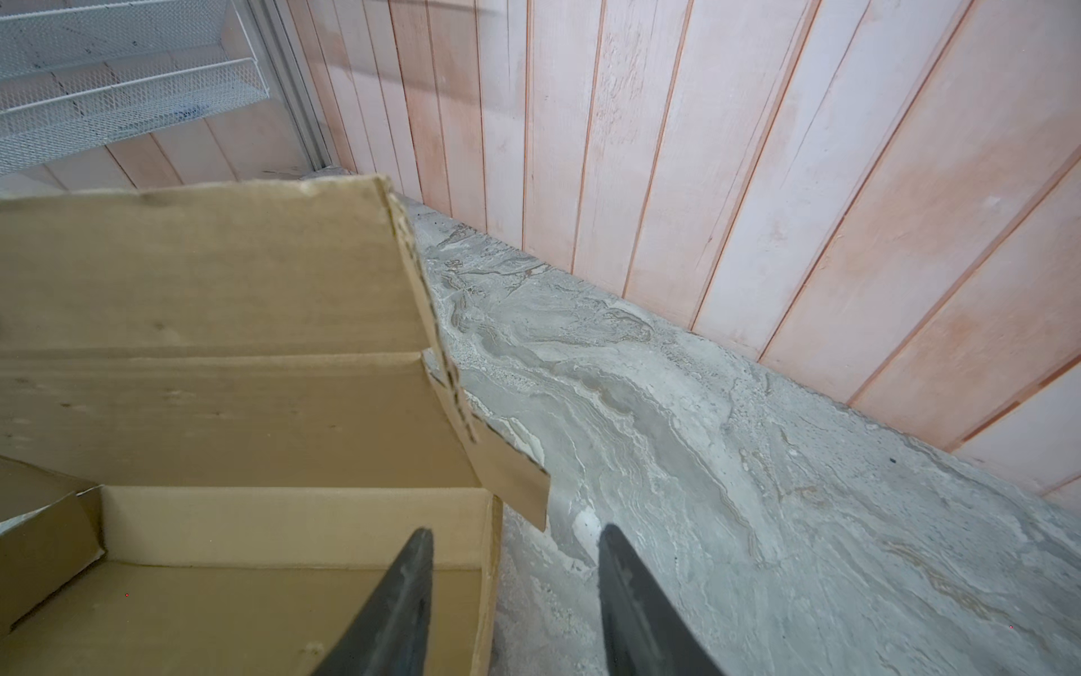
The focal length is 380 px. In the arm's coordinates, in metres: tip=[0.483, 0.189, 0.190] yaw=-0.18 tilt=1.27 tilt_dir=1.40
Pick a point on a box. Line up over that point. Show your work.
Box: pixel (219, 329)
Where the gripper would land: (522, 661)
Gap right in the picture ≈ -0.080 m
Gap up in the picture ≈ 0.045 m
Picture right, in the arm's axes = (cos(yaw), sin(yaw)) = (cos(-0.18), sin(-0.18)) = (0.984, -0.179)
Picture up, in the arm's axes = (-sin(yaw), cos(yaw)) = (0.179, 0.984)
Move = gap right · picture right + gap up · picture up = -0.080 · (0.984, -0.179) + 0.045 · (0.179, 0.984) = (-0.071, 0.059) m
Target = tip + move = (0.483, 0.189) + (-0.071, 0.059) = (0.412, 0.248) m
Distance to move = √((-0.071)² + 0.059²) = 0.092 m
Lined up already (within 0.02 m)? 0.092 ≥ 0.02, so no
